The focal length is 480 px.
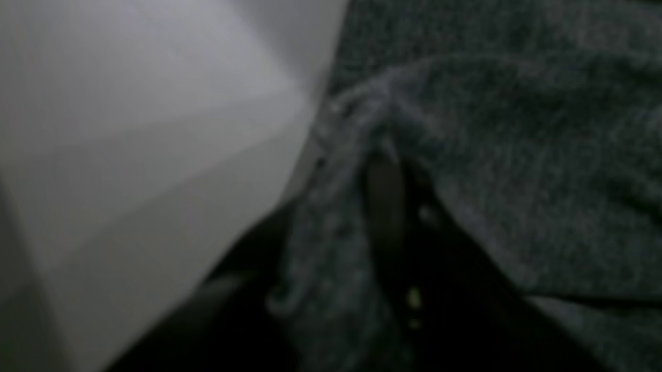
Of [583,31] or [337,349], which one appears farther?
[583,31]

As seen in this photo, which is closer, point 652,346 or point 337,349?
point 337,349

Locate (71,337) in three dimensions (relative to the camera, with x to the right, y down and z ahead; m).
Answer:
(-0.098, 0.058, 0.183)

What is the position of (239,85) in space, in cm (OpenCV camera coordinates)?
(-3.6, -4.0, 19.7)

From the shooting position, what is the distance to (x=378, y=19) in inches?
8.01

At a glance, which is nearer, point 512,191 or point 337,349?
point 337,349

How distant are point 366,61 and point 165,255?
4.40 inches

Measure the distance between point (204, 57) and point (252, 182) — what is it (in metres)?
0.053

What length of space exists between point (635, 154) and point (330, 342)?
0.597ft

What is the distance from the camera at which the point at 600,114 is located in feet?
0.671

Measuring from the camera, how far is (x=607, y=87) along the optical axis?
0.206 meters

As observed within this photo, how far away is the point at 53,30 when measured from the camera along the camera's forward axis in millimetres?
195

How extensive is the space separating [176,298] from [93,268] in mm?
33

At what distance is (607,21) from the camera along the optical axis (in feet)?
0.692

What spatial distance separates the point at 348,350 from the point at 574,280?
0.466 ft

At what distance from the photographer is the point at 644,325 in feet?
0.625

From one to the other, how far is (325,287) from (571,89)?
0.551 feet

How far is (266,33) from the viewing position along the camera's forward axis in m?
0.200

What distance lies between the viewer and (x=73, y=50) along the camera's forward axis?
0.640ft

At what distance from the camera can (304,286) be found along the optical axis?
86 mm

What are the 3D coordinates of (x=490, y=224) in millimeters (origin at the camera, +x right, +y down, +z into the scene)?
(64, 15, 188)
